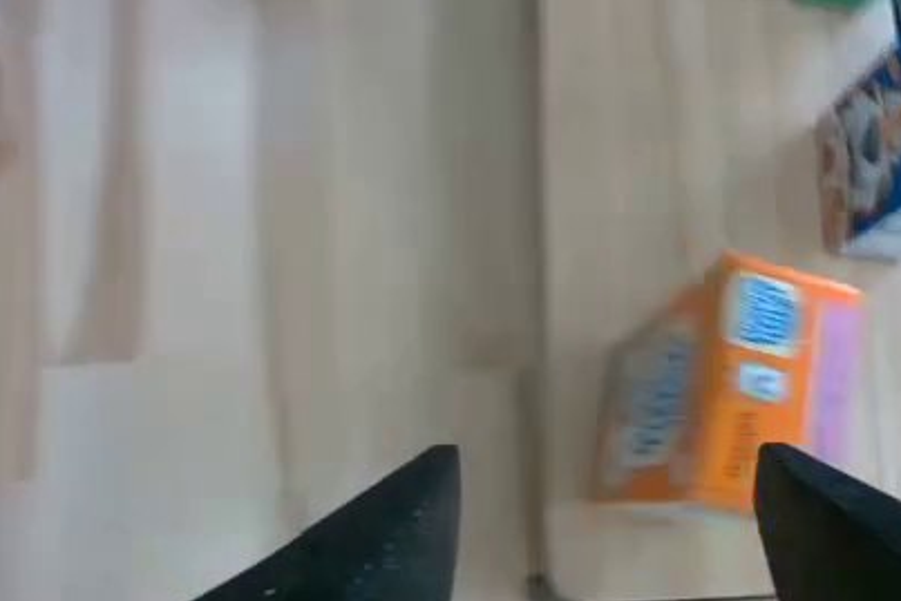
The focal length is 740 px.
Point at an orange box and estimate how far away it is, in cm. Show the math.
Pixel: (732, 374)
Endpoints: (711, 508), (748, 259)
Span in the image = √((748 - 711)² + (508 - 259)²) = 252 px
True span ≈ 7.1 cm
Depth = focal length × true span / span in the image = 740 × 7.1 / 252 = 20.8 cm
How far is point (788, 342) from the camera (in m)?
0.20
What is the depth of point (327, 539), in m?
0.07
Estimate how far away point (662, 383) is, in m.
0.24
